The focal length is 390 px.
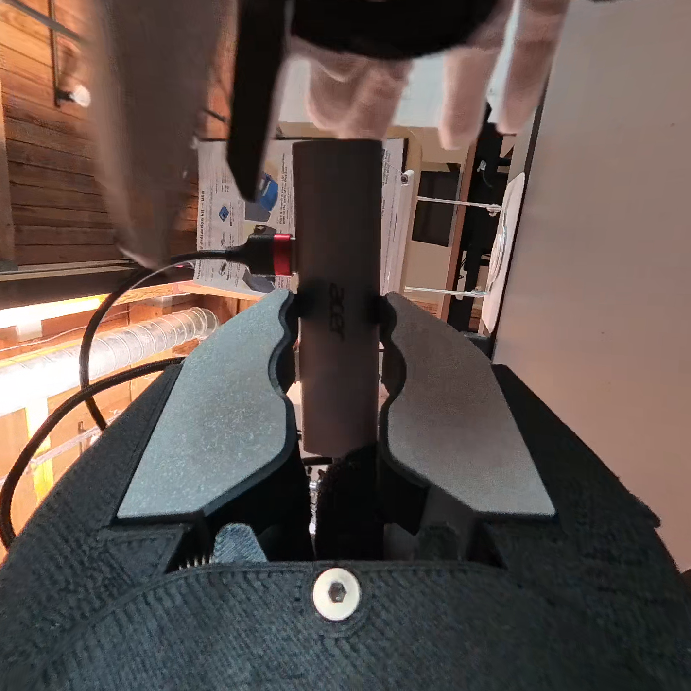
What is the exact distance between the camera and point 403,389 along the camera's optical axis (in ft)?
0.286

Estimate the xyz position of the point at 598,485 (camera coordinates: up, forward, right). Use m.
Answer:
(-0.023, 0.068, 0.043)

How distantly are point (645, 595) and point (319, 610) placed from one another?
0.044 metres

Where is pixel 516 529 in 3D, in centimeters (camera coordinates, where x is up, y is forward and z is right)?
(-2.8, 6.3, 2.6)

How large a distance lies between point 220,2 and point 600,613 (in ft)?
0.318

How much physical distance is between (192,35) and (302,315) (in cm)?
8.9

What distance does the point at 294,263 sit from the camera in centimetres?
13.4

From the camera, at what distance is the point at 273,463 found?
0.071 meters

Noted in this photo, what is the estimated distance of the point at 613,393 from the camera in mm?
206

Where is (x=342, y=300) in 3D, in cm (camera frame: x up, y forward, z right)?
(1.6, 12.8, -0.1)

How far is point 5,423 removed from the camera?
7.965ft

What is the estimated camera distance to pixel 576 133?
1.076ft

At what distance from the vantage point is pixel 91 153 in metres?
2.873

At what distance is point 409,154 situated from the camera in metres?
0.561

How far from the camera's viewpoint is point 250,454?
2.86 inches
